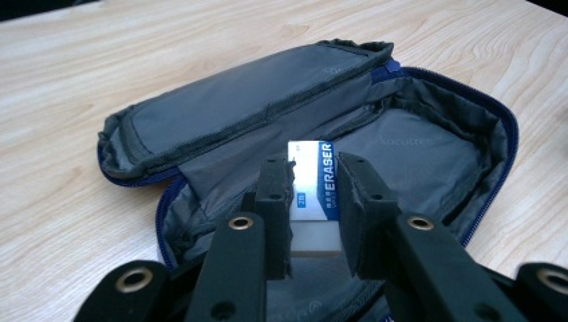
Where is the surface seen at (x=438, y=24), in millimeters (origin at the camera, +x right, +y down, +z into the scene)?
(184, -162, 344)

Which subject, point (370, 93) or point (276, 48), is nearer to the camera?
point (370, 93)

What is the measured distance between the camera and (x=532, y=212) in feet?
0.64

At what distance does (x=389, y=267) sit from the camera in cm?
7.6

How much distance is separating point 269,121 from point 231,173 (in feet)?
0.13

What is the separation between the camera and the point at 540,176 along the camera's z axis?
21.5 cm

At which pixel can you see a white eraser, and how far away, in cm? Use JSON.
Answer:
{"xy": [308, 184], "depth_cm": 10.5}

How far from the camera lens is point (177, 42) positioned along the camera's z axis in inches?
11.75

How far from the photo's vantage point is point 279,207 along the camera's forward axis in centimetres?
7.7

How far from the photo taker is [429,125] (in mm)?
224

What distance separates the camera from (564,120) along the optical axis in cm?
25.3

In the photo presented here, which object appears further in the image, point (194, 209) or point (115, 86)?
point (115, 86)

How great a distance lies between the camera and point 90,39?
29.4 cm

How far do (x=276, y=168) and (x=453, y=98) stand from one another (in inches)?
6.86

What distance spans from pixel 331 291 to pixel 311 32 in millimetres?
271

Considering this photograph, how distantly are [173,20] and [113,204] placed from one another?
23.0 cm

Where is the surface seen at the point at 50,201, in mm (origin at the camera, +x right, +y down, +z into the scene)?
(-150, 26, 185)

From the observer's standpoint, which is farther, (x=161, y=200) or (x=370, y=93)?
(x=370, y=93)
